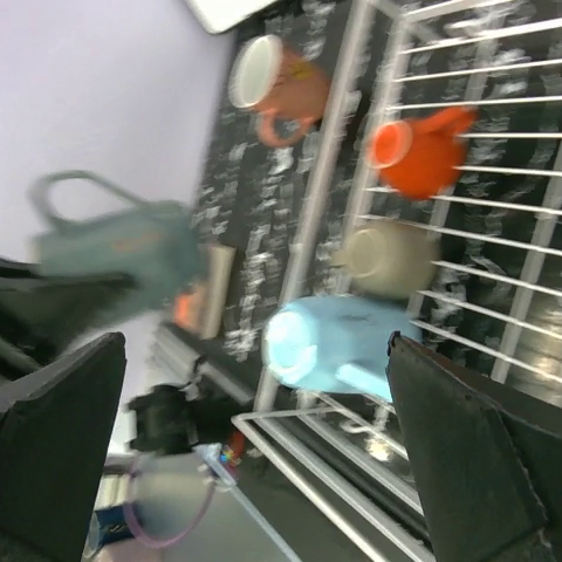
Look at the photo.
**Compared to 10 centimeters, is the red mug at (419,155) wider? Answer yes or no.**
No.

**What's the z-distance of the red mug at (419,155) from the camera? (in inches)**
13.8 inches.

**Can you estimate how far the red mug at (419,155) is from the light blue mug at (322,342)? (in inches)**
6.4 inches.

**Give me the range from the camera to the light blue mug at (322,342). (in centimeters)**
32.9 centimeters.

